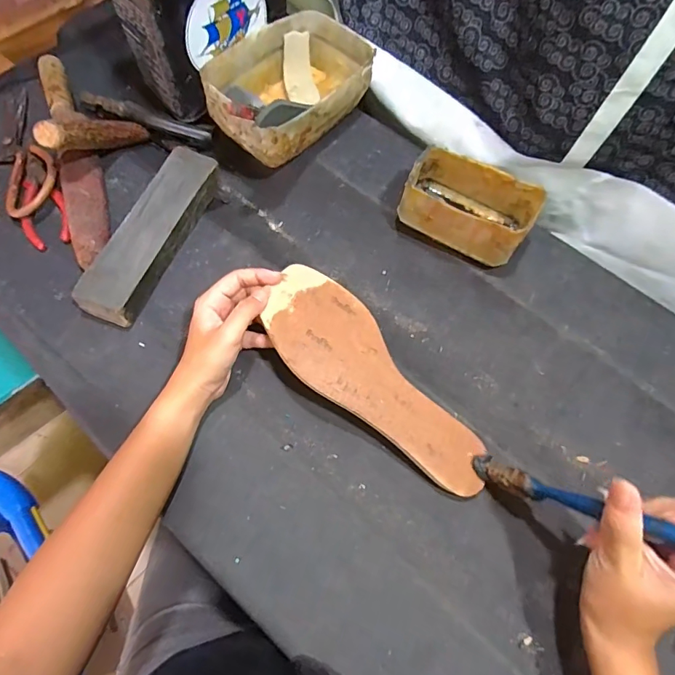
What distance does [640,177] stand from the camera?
59.3cm

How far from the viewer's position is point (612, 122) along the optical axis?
0.537 metres

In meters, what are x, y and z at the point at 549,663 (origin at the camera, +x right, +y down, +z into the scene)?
(0.156, 0.240, 0.353)

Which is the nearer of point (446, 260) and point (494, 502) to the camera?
point (494, 502)

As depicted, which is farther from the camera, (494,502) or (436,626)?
(494,502)

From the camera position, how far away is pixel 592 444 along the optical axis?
1.469 ft

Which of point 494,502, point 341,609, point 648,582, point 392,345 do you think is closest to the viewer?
point 648,582

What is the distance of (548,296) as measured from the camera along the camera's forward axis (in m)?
0.471

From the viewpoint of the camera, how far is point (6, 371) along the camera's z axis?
649 mm

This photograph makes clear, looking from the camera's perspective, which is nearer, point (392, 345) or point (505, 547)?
point (505, 547)

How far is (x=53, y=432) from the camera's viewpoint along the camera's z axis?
118.4cm

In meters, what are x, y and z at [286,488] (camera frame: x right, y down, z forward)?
(-0.042, 0.124, 0.381)

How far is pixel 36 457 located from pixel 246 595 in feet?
3.564

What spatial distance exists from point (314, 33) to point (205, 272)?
324mm

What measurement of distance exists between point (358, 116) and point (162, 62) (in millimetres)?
227

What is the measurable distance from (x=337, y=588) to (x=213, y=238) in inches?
13.55

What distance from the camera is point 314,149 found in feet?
1.719

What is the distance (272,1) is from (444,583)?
0.587 m

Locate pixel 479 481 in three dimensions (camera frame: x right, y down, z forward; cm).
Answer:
(11.7, 11.8, 38.7)

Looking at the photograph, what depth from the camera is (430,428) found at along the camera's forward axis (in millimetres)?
385

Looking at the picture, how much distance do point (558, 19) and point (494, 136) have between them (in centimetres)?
17.1

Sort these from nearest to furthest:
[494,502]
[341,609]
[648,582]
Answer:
[648,582], [341,609], [494,502]

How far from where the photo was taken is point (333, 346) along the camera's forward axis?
14.93 inches
